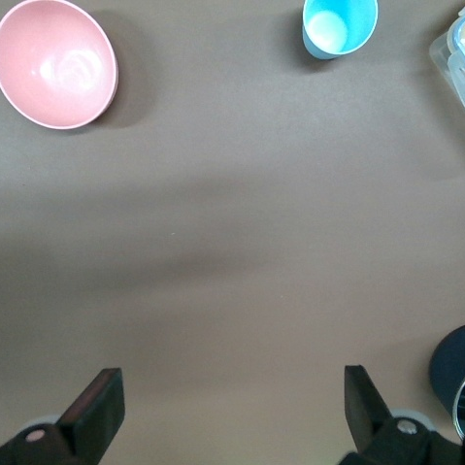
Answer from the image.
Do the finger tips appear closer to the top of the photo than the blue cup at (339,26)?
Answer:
No.
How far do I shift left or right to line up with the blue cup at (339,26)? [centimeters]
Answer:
right: 10.9
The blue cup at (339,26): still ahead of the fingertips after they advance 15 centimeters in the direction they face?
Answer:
Yes.
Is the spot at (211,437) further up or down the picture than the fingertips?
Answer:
Down.
